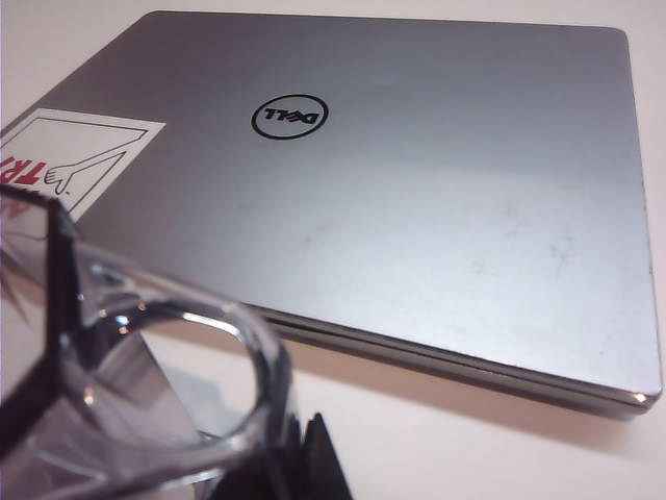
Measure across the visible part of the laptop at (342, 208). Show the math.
Physical span: about 24.7 cm
Edge pixels: (60, 197), (645, 221)
Span in the image = sqrt((645 - 60)^2 + (221 - 197)^2) = 585 px
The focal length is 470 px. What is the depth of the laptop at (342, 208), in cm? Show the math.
Depth = focal length * physical span / span in the image = 470 * 24.7 / 585 = 19.8 cm
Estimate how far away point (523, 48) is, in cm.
26.4
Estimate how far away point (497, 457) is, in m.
0.146
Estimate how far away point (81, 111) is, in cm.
27.0
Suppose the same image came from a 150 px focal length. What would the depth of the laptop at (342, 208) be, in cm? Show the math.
Depth = focal length * physical span / span in the image = 150 * 24.7 / 585 = 6.3 cm
